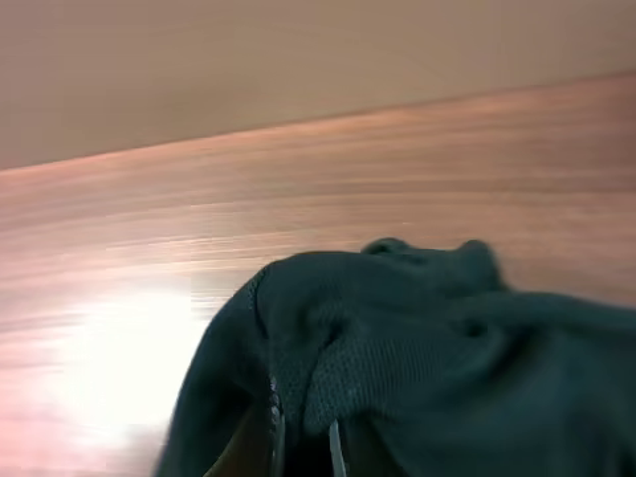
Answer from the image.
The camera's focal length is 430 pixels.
The spot at pixel <341, 20> — depth? Tell me briefly.
Depth: 37 cm.

Please compare the spot at pixel <624, 203> and the spot at pixel <632, 371> and say which is nearer to the camera. Tell me briefly.
The spot at pixel <632, 371>, it seems.

what depth is the spot at pixel <100, 102> at
Tell me briefly.
Somewhere near 48 cm.

please estimate depth for the spot at pixel <184, 229>
Tell me briefly.
The camera is 48 cm from the spot at pixel <184, 229>.

what depth is the spot at pixel <158, 102> at
Tell me briefly.
Its depth is about 48 cm.

How far into the scene is the spot at pixel <411, 192>, counting from the camera? Tell me briefly.
43 cm from the camera.

